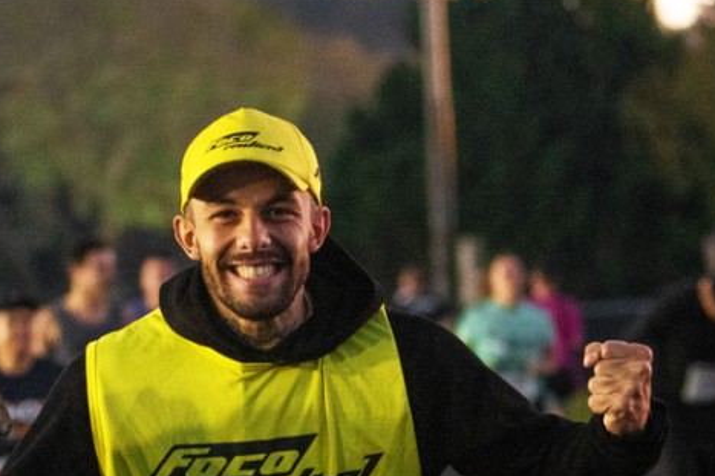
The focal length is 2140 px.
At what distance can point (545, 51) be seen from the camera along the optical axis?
131 feet

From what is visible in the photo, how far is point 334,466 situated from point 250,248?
1.28 ft

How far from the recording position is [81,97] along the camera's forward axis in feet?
225

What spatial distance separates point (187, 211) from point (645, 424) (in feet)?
2.86

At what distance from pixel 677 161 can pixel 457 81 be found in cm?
615

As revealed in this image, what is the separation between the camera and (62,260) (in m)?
56.4

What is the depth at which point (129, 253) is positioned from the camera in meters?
68.8

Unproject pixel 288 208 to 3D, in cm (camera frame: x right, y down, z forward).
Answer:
(-12, -5, 362)

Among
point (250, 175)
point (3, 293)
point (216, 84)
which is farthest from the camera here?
point (216, 84)

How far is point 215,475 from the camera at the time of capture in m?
3.55

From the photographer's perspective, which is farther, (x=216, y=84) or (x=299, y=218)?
(x=216, y=84)

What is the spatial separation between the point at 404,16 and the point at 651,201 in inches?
258

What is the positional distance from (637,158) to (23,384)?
29303mm

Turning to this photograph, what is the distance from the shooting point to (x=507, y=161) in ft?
127

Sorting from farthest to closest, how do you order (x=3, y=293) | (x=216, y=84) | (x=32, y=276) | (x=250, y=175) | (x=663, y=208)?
(x=216, y=84) > (x=32, y=276) > (x=663, y=208) > (x=3, y=293) > (x=250, y=175)

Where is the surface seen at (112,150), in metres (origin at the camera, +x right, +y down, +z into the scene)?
(-7.89, -2.81, 68.66)

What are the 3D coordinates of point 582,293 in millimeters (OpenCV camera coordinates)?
(4034, 990, 38532)

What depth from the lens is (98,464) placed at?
361cm

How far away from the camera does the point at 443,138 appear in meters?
31.3

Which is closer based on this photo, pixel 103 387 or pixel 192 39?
pixel 103 387

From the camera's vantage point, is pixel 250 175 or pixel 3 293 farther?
pixel 3 293

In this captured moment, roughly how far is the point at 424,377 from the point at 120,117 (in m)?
65.3

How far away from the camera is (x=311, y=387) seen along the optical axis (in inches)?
142
